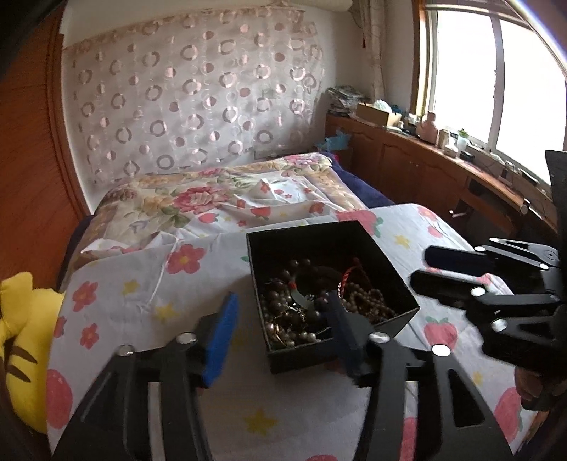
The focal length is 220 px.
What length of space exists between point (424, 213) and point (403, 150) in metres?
1.189

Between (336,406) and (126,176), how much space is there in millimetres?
2136

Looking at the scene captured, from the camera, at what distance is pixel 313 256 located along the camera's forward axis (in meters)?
0.244

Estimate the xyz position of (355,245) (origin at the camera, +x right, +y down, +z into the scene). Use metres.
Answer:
(0.083, 0.005, 0.240)

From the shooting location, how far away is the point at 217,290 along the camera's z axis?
232 millimetres

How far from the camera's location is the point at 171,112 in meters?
1.396

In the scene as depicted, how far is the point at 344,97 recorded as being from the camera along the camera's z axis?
1677 mm

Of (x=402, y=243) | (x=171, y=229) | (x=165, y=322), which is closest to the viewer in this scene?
(x=165, y=322)

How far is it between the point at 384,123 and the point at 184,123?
5.303 ft

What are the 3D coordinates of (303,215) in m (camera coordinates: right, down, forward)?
(0.063, -0.080, 0.676)

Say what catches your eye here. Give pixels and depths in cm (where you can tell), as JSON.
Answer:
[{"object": "yellow plush toy", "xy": [21, 340]}, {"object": "bed", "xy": [227, 195], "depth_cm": 96.1}, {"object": "open black box", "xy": [319, 234], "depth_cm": 23.4}, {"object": "strawberry-and-flower sheet", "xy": [142, 270], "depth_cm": 24.8}, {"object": "wooden cabinet", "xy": [425, 167], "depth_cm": 112.5}]

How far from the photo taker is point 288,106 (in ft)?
5.662

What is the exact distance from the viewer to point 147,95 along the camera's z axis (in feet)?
3.962

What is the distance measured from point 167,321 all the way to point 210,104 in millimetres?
1858

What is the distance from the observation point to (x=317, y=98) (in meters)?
1.758

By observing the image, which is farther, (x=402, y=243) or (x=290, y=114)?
(x=290, y=114)

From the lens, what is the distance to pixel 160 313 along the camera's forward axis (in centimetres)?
20.2

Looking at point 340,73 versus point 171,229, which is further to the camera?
point 340,73
